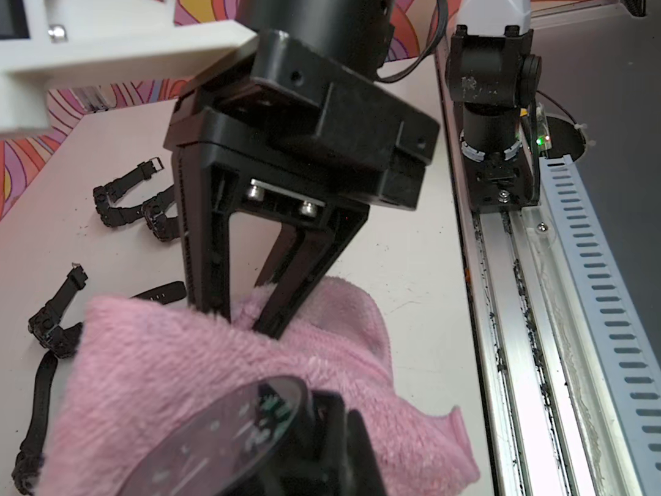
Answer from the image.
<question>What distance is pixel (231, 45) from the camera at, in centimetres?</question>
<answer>11.7 cm</answer>
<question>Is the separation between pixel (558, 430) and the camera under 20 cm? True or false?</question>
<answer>False</answer>
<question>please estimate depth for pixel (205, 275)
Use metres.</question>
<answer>0.138 m</answer>
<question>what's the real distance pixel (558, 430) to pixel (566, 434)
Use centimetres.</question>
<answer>0.5 cm</answer>
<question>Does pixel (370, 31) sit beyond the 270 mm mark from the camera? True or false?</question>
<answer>False</answer>
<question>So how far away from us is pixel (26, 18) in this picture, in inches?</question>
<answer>3.8 in</answer>
